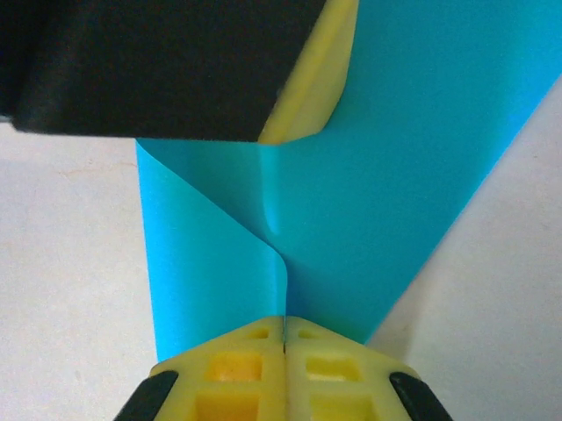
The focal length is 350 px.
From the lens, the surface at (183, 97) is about 50 mm away.
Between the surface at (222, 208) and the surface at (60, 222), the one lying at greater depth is the surface at (60, 222).
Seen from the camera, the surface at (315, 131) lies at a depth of 88 mm.
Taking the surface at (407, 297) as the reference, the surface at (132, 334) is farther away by 43 mm.
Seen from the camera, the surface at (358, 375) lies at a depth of 67 mm.
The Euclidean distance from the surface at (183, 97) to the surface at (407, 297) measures 68 mm.
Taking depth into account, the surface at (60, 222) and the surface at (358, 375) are 145 mm apart.
